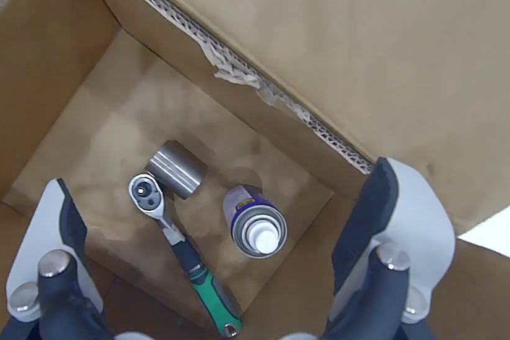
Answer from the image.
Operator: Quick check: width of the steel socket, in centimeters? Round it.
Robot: 5
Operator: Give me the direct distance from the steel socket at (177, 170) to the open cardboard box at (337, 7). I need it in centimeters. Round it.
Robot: 19
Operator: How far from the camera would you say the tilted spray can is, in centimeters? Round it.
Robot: 22
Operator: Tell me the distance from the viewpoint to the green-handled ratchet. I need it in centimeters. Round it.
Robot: 30
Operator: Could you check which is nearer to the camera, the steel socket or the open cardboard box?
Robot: open cardboard box
